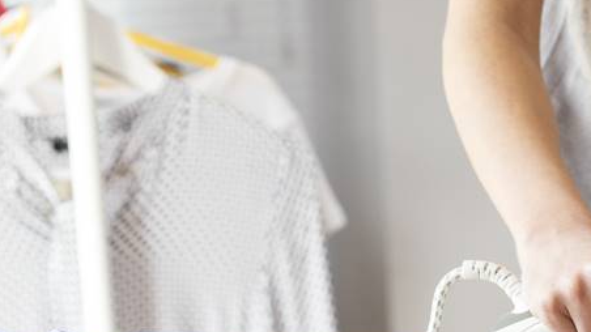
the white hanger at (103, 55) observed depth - 2.28 metres
